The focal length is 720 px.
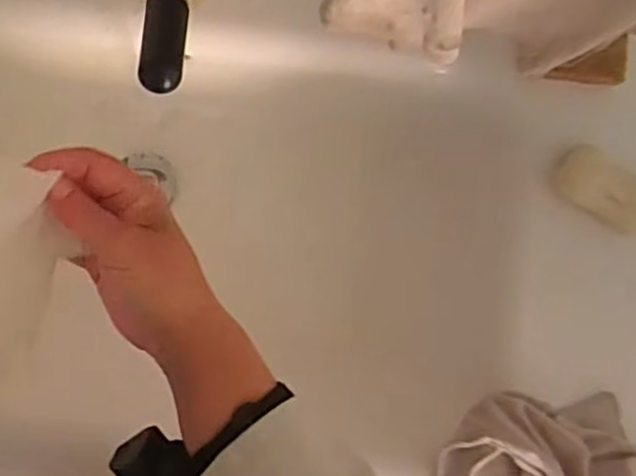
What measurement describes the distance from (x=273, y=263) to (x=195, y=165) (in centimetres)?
12.4

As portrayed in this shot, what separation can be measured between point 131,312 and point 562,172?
39.6 centimetres

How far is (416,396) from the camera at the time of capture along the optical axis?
66.0 cm

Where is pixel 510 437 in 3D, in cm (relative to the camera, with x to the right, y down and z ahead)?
(13.5, 14.9, 59.1)

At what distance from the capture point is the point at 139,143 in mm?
702

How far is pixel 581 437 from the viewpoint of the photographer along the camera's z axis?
604mm

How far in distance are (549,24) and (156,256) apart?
304 millimetres

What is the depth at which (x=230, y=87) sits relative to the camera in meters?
0.699

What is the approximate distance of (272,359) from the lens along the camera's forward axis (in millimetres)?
707

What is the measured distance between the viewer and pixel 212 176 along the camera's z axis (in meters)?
0.713

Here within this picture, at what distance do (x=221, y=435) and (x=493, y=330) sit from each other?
0.330 m

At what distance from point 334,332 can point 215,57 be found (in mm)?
283

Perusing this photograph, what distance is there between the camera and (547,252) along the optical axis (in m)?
0.651

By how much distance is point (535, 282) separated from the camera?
65.7 cm

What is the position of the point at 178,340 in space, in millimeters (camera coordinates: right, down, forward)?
(-76, 55, 382)

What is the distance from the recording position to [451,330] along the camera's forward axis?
654 mm

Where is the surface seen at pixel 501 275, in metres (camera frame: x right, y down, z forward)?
(0.142, 0.031, 0.650)
